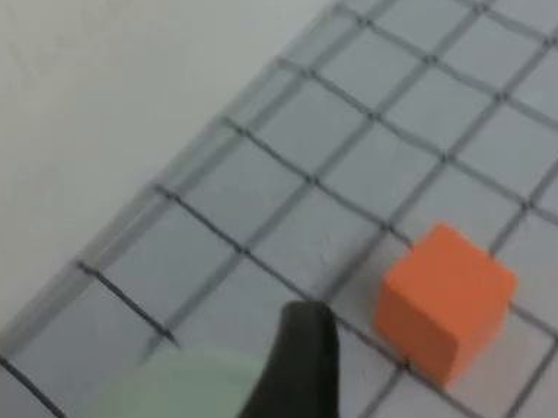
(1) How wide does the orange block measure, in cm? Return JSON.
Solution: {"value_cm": 5.4}
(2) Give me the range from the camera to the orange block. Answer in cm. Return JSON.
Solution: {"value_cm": 38.7}
